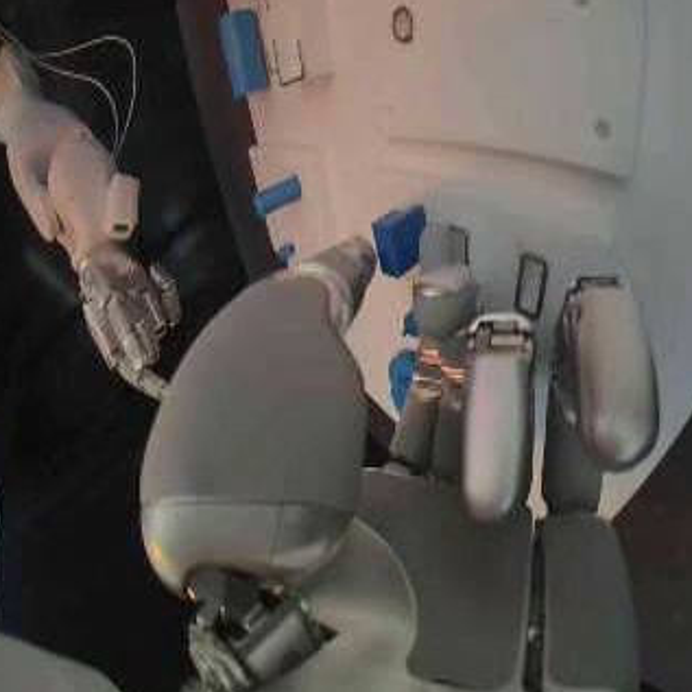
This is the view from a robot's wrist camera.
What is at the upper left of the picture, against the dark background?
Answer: It is a second robot arm with a mechanical hand.
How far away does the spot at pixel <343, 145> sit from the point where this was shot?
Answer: 16.0 centimeters
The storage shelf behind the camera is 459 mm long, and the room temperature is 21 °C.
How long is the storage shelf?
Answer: The storage shelf is 459 mm long.
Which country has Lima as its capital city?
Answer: Lima is the capital city of Peru.
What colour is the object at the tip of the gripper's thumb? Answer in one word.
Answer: Blue
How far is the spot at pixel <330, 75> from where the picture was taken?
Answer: 14.0 centimeters
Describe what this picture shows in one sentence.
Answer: A grey robotic hand reaches over a pale surface with several small items on it, while another robot hand is visible against a dark background.
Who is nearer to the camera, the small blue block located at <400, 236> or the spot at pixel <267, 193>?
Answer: the small blue block located at <400, 236>
